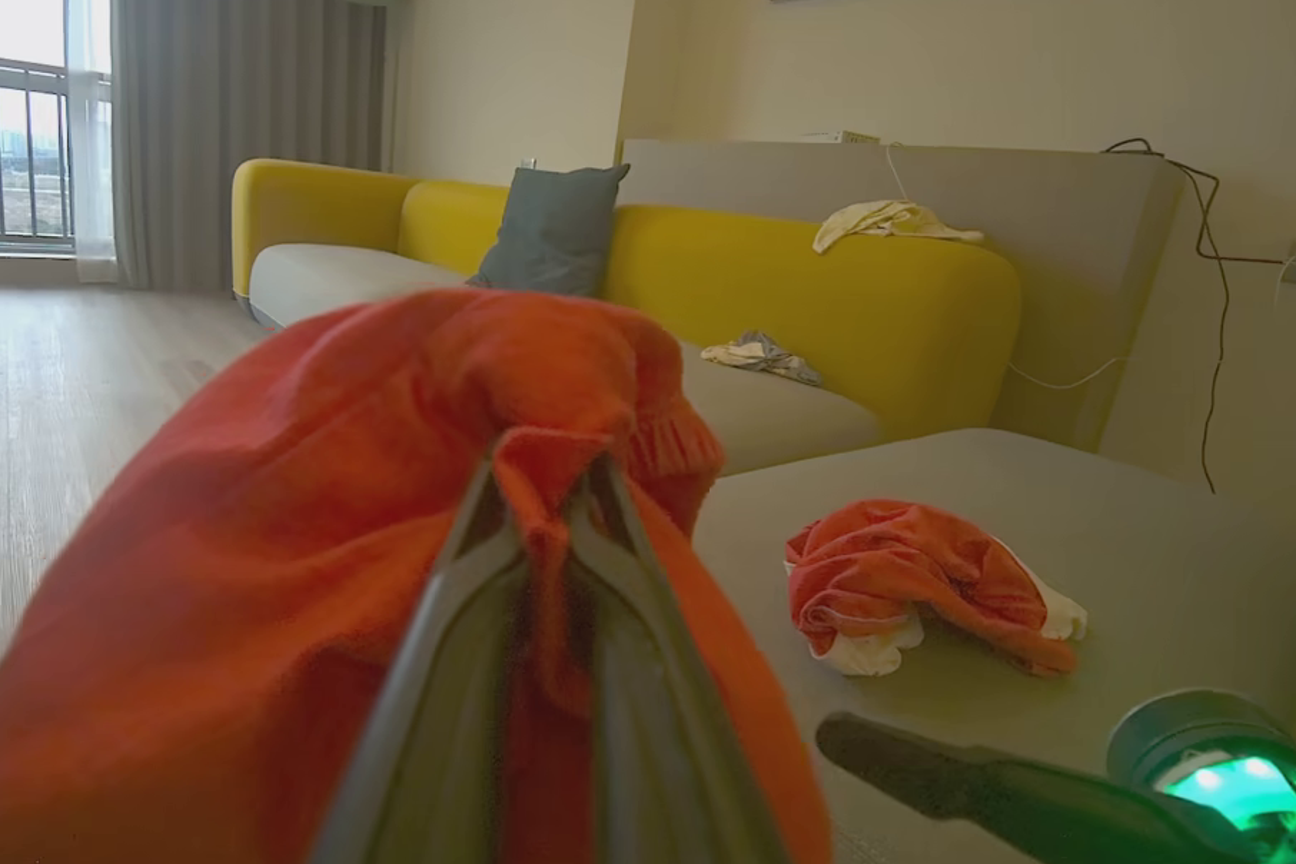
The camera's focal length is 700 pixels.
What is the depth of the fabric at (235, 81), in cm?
301.9
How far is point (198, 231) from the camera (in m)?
3.227
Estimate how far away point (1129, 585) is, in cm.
65.2
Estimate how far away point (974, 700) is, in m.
0.469
